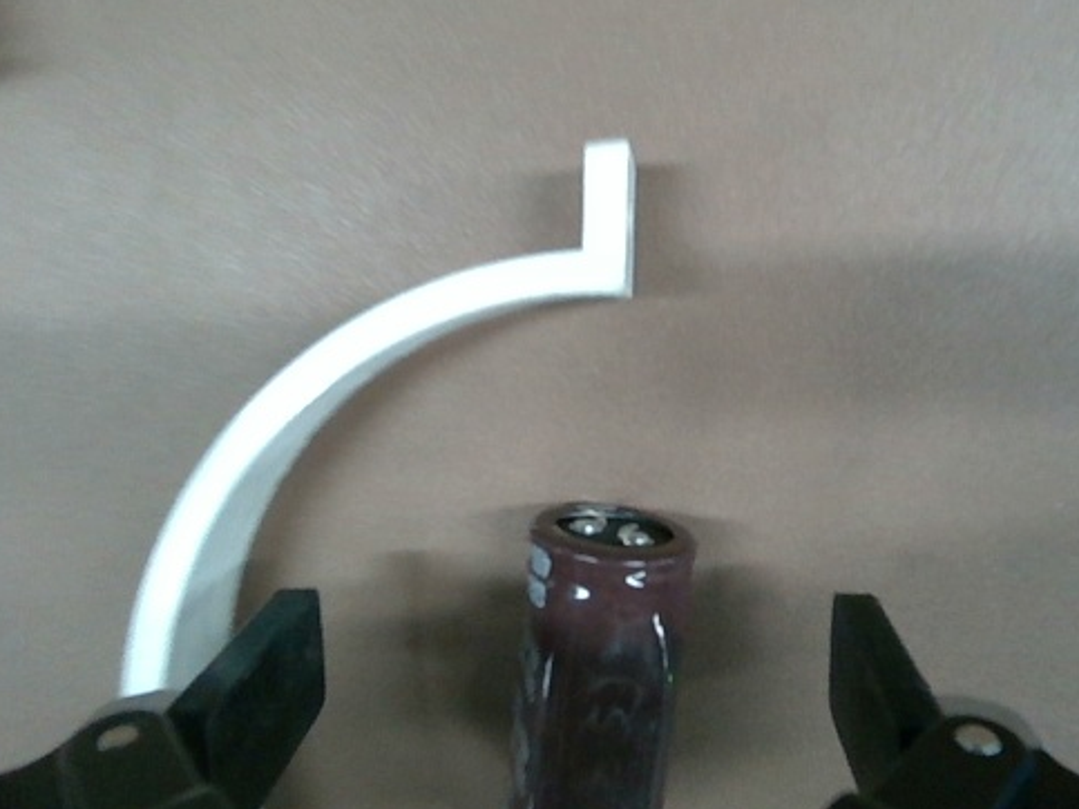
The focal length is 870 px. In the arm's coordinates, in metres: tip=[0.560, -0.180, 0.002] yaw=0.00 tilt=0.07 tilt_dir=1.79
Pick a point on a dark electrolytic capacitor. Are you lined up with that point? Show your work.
Dark electrolytic capacitor: at (606, 664)
Going straight down, the gripper lands at: (576, 641)
Gap right in the image ~ 0.007 m
Gap up in the image ~ 0.005 m, after correcting for the viewing angle (in raw pixels, the point is below the landing spot)
Image right, in the arm's axes = (cos(yaw), sin(yaw)) = (cos(0.00), sin(0.00)) = (1.000, 0.000)
Image up, in the arm's axes = (-sin(yaw), cos(yaw)) = (0.000, 1.000)
Move = gap right * image right + gap up * image up = 0.007 * (1.000, 0.000) + 0.005 * (0.000, 1.000) = (0.007, 0.005) m
New position = tip + move = (0.560, -0.180) + (0.007, 0.005) = (0.567, -0.175) m
Distance to move = sqrt(0.007**2 + 0.005**2) = 0.009 m
Lined up (within 0.02 m)? 0.009 < 0.02, so yes
